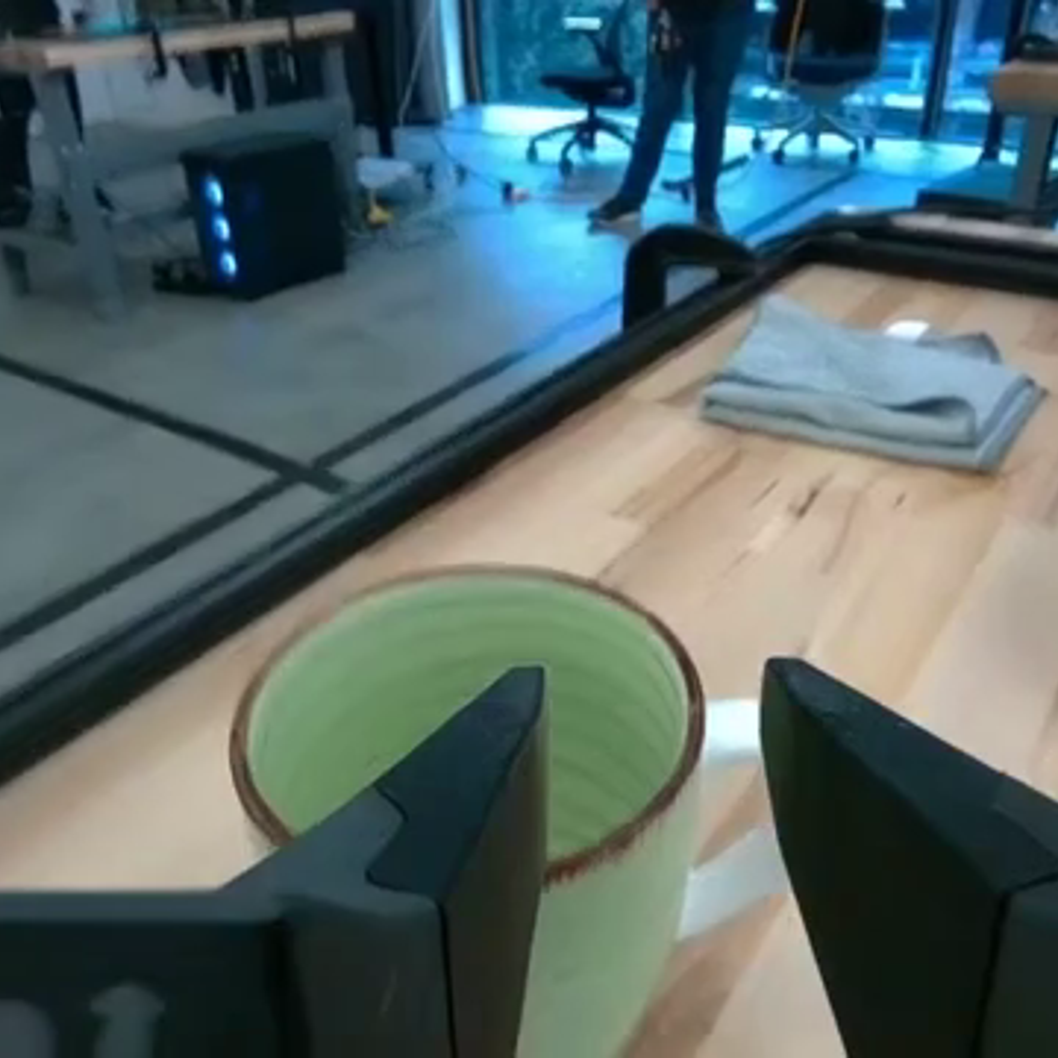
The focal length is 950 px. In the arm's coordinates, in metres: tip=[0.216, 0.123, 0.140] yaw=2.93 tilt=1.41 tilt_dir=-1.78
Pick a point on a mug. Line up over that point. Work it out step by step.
Mug: at (392, 662)
Going straight down, the gripper lands: below the image
Gap right in the image ~ -0.050 m
Gap up in the image ~ 0.085 m
Image right, in the arm's axes = (cos(yaw), sin(yaw)) = (cos(2.93), sin(2.93)) = (-0.978, 0.210)
Image up, in the arm's axes = (-sin(yaw), cos(yaw)) = (-0.210, -0.978)
Move = gap right * image right + gap up * image up = -0.050 * (-0.978, 0.210) + 0.085 * (-0.210, -0.978) = (0.031, -0.094) m
Target = tip + move = (0.216, 0.123) + (0.031, -0.094) = (0.247, 0.029) m
Distance to move = sqrt(0.031**2 + (-0.094)**2) = 0.099 m
Lined up to begin with (within 0.02 m)? 0.099 >= 0.02, so no
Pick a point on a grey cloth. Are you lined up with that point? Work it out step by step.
Grey cloth: at (841, 386)
Going straight down, the gripper lands: below the image
Gap right in the image ~ 0.135 m
Gap up in the image ~ 0.400 m
Image right, in the arm's axes = (cos(yaw), sin(yaw)) = (cos(2.93), sin(2.93)) = (-0.978, 0.210)
Image up, in the arm's axes = (-sin(yaw), cos(yaw)) = (-0.210, -0.978)
Move = gap right * image right + gap up * image up = 0.135 * (-0.978, 0.210) + 0.400 * (-0.210, -0.978) = (-0.216, -0.363) m
Target = tip + move = (0.216, 0.123) + (-0.216, -0.363) = (0.000, -0.240) m
Distance to move = sqrt((-0.216)**2 + (-0.363)**2) = 0.422 m
Lined up (within 0.02 m)? 0.422 >= 0.02, so no
